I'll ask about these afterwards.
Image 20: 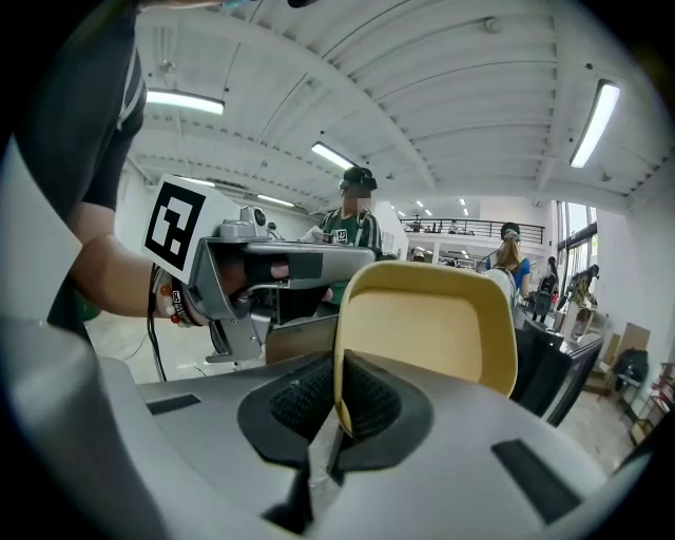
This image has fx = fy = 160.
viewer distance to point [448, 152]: 2.08 m
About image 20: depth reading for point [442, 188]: 3.12 m
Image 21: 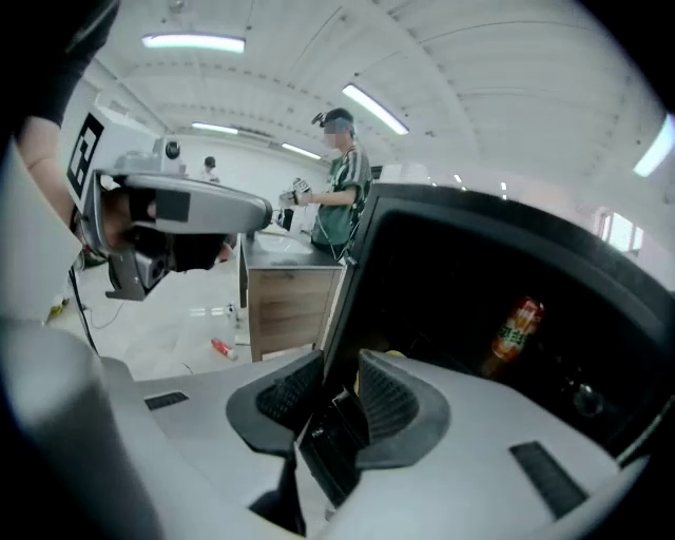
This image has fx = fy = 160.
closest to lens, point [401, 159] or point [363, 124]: point [363, 124]
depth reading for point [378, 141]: 3.37 m
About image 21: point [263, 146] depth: 4.38 m
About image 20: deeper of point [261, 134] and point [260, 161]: point [260, 161]
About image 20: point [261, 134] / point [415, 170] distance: 3.21 m
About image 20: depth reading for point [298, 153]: 2.94 m
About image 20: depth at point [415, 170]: 2.91 m
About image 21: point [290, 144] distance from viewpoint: 4.36 m
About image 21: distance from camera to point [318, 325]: 1.05 m
